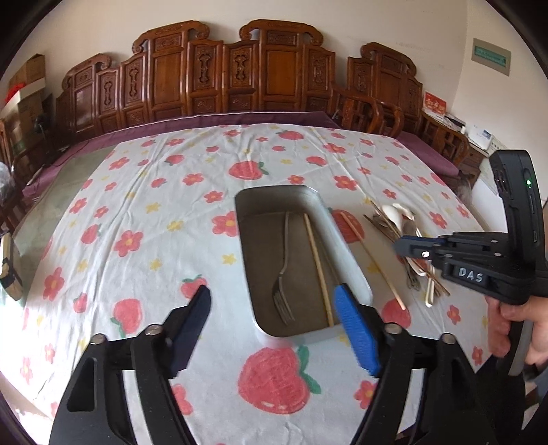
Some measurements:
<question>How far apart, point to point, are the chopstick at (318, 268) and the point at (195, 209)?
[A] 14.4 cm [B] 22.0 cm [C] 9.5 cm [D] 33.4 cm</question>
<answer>[B]</answer>
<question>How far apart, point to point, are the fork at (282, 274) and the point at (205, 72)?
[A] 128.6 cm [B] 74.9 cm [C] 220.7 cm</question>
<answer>[A]</answer>
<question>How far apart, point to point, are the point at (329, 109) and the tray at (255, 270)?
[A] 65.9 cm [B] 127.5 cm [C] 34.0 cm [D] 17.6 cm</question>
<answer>[B]</answer>
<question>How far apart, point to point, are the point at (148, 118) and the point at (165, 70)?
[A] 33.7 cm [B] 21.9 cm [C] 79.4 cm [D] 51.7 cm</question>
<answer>[A]</answer>
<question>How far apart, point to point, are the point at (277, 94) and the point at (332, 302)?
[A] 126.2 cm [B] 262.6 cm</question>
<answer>[A]</answer>
